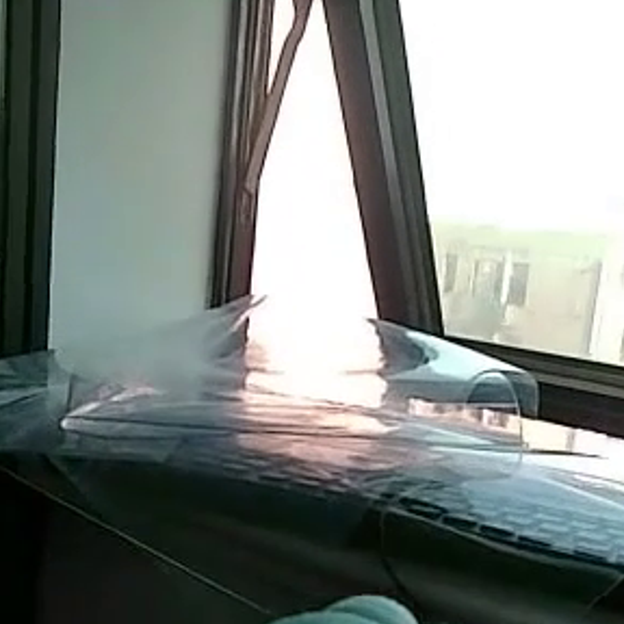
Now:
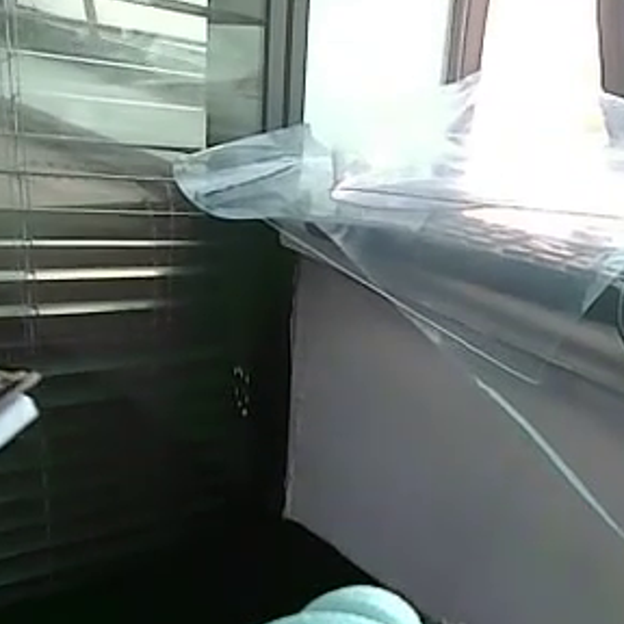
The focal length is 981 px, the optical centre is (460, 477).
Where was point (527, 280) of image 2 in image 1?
[284, 508]
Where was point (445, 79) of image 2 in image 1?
[209, 303]
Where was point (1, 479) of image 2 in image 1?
out of view
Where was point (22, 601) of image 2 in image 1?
out of view
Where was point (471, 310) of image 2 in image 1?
[225, 543]
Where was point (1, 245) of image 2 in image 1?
out of view
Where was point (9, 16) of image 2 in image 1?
out of view
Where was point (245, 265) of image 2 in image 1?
out of view
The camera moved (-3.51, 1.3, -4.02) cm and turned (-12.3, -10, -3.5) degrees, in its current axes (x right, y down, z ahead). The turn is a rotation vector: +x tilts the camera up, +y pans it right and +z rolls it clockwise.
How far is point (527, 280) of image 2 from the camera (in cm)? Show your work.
Match in image 1: (284, 508)
Lens distortion: small
With the camera's turn undone = (284, 508) rotated by (12.3, 10, 3.5) degrees = (461, 290)
Parallax in x = 461 - 527 = -66 px
Pixels from centre = 461 - 460 = 1 px
Depth = (focal length × move right - pixels from centre × move ahead) / parallax = (981 × (-3.51) - 1 × (-4.02)) / (-66) = (-3443.31 - (-4.02)) / (-66) = -3439.29 / (-66) = 52.1 cm
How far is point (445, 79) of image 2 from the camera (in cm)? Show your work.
Match in image 1: (209, 303)
Lens distortion: small
With the camera's turn undone = (209, 303) rotated by (12.3, 10, 3.5) degrees = (394, 71)
Parallax in x = 394 - 445 = -51 px
Pixels from centre = 394 - 460 = -66 px
Depth = (focal length × move right - pixels from centre × move ahead) / parallax = (981 × (-3.51) - (-66) × (-4.02)) / (-51) = (-3443.31 - 265.32) / (-51) = -3708.63 / (-51) = 72.7 cm
